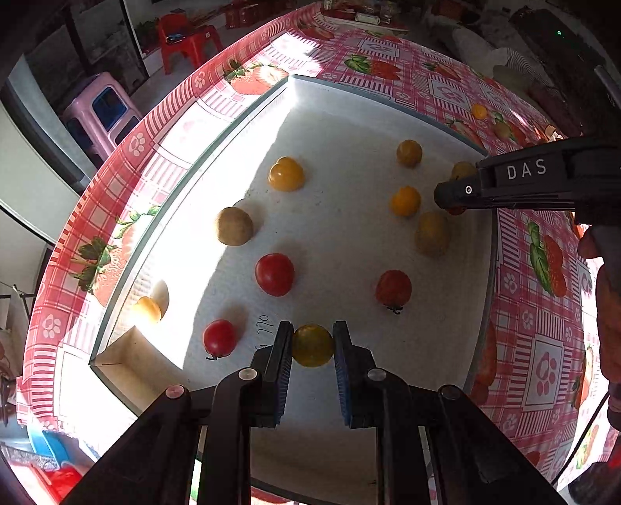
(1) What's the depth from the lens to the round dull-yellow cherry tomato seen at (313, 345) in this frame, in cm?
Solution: about 10.2 centimetres
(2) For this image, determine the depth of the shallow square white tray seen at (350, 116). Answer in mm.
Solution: about 208 millimetres
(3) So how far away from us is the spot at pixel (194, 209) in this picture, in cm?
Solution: about 15.8 centimetres
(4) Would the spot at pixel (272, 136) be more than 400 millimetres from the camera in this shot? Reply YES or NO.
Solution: NO
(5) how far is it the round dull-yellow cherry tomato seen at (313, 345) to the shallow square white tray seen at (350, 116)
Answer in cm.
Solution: about 20.8 centimetres
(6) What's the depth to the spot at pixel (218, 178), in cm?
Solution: about 17.1 centimetres
